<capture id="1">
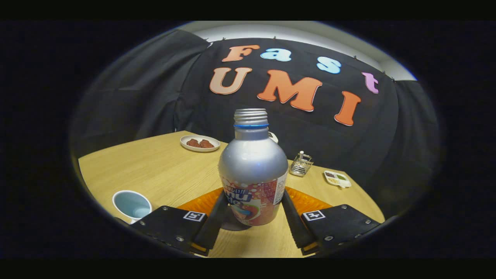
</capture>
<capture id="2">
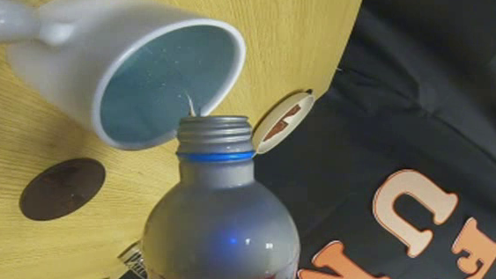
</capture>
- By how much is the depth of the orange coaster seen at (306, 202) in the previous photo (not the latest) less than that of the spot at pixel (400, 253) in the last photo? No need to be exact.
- 62 centimetres
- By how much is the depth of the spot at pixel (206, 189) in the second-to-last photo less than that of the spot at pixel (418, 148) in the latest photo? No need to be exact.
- 48 centimetres
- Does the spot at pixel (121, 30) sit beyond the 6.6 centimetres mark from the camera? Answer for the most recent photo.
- yes
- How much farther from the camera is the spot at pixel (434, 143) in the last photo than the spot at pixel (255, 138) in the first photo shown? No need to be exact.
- 71 centimetres
